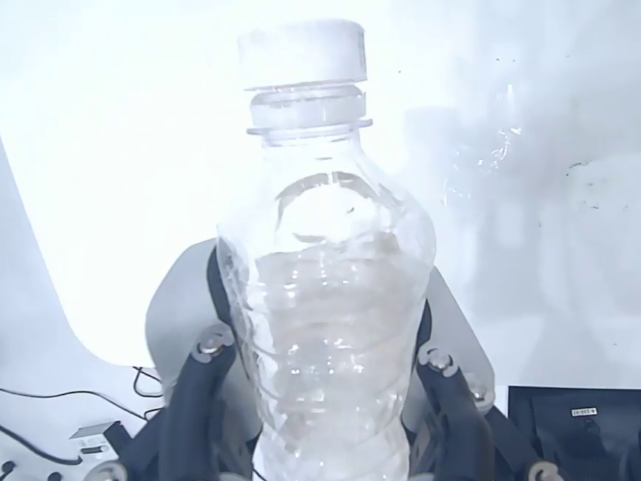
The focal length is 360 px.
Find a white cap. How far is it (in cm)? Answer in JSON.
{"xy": [321, 50], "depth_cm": 8.4}
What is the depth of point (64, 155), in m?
0.278
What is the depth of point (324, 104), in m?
0.087
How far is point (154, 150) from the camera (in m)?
0.256
